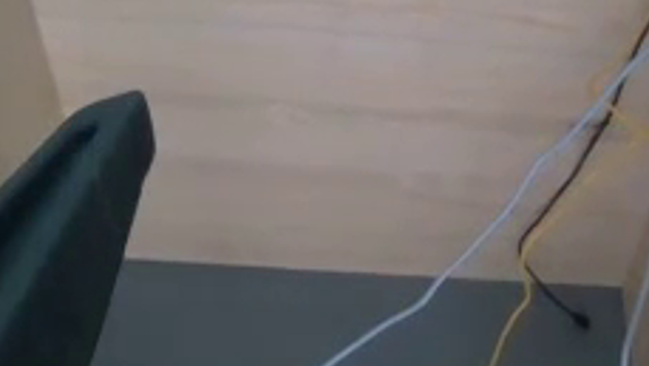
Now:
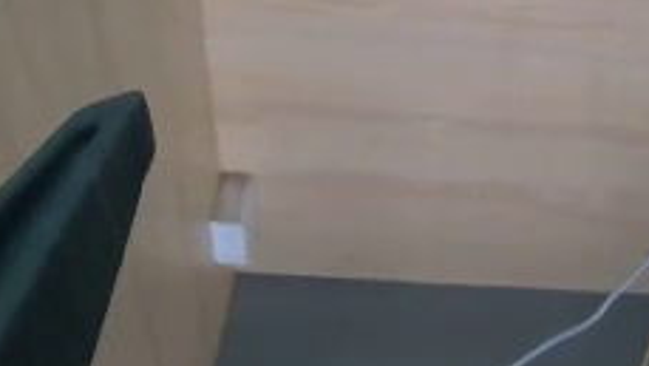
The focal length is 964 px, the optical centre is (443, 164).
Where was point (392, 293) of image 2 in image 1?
[260, 279]
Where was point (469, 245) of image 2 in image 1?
[332, 231]
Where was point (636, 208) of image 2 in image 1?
[492, 194]
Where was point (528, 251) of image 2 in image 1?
[392, 237]
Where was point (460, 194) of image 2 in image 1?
[314, 179]
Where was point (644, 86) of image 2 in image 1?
[479, 70]
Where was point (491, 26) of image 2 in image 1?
[316, 9]
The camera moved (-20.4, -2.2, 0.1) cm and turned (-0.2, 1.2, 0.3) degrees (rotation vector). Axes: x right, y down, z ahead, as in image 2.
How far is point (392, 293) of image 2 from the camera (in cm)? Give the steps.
Same point in image 1: (260, 279)
Lens distortion: small
Corrected for the turn = (260, 279) rotated by (0.2, -1.2, -0.3) degrees = (240, 277)
Shift in x = 240 − 392 = -152 px
Pixels from centre = 240 − 443 = -203 px
Depth = (focal length × move right − pixels from centre × move ahead) ÷ shift = (964 × (-20.4) − (-203) × 0.1) ÷ (-152) = (-19665.6 − (-20.3)) ÷ (-152) = -19645.3 ÷ (-152) = 129.2 cm
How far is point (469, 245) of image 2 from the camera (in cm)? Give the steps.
Same point in image 1: (332, 231)
Lens distortion: small
Corrected for the turn = (332, 231) rotated by (0.2, -1.2, -0.3) degrees = (312, 228)
Shift in x = 312 − 469 = -157 px
Pixels from centre = 312 − 443 = -131 px
Depth = (focal length × move right − pixels from centre × move ahead) ÷ shift = (964 × (-20.4) − (-131) × 0.1) ÷ (-157) = (-19665.6 − (-13.1)) ÷ (-157) = -19652.5 ÷ (-157) = 125.2 cm
